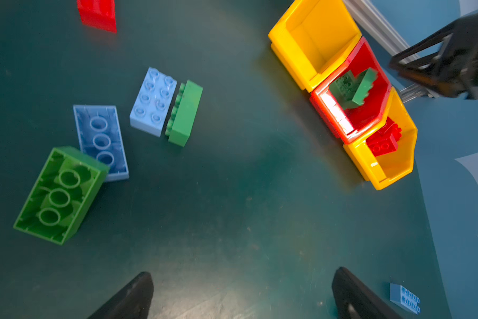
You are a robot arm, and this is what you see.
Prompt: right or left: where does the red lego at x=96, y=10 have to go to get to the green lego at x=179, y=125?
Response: right

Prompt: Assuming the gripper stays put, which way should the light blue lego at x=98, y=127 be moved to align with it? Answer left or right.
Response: right

